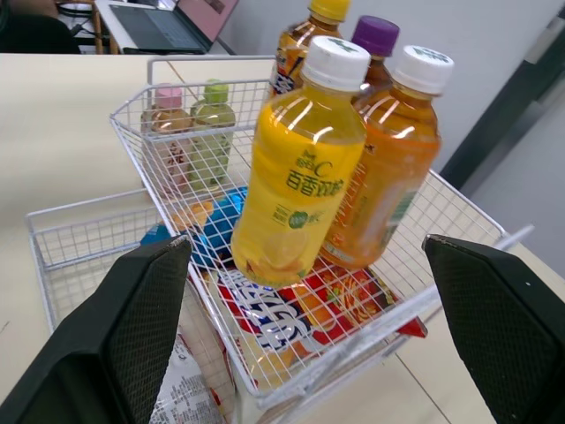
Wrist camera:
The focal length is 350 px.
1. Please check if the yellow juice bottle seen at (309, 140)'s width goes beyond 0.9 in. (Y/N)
Y
